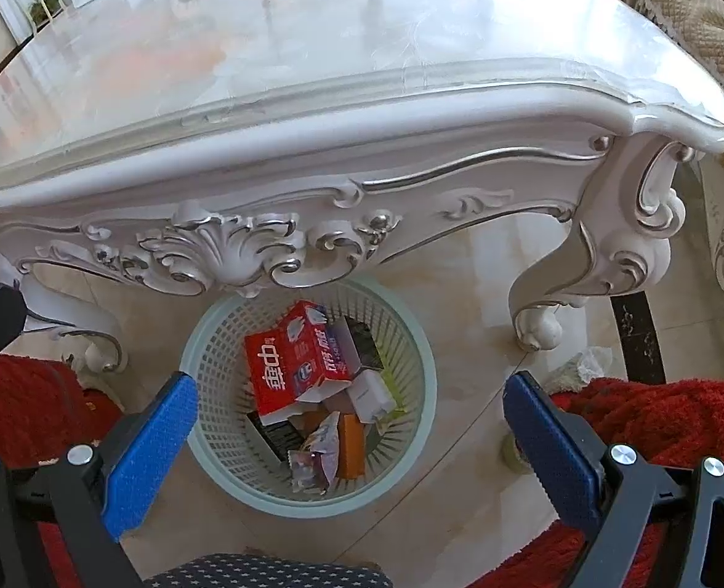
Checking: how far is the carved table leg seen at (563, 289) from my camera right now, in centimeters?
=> 38.7 cm or so.
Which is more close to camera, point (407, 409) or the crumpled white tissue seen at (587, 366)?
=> Point (407, 409) is nearer.
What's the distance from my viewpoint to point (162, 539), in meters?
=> The camera is 0.464 m from point (162, 539).
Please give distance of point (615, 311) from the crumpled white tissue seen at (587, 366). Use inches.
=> I get 7.5 in.
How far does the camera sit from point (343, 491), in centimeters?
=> I'd say 33.4 cm.
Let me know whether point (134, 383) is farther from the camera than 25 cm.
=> Yes.
